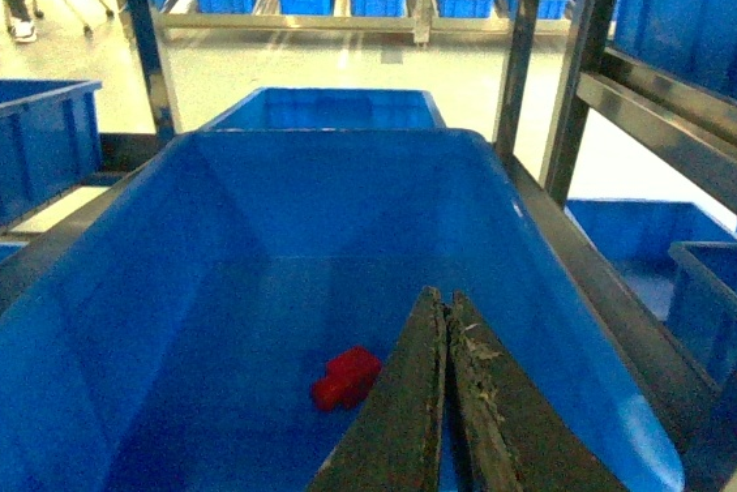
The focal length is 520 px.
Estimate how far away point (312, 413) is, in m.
0.425
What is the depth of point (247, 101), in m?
0.867
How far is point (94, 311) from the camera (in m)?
0.349
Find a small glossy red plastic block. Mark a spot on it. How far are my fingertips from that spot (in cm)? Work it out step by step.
Where the fingertips would meet: at (430, 309), depth ≈ 10.1 cm
Small glossy red plastic block: at (347, 376), depth ≈ 42.3 cm
Ahead = object depth − fingertip depth = 42.3 − 10.1 = 32.2 cm
Right of the fingertips ≈ -3.8 cm
Down from the fingertips ≈ 12.7 cm
Distance = √(ahead² + right² + down²) = √(32.2² + (-3.8)² + 12.7²) = 34.8 cm
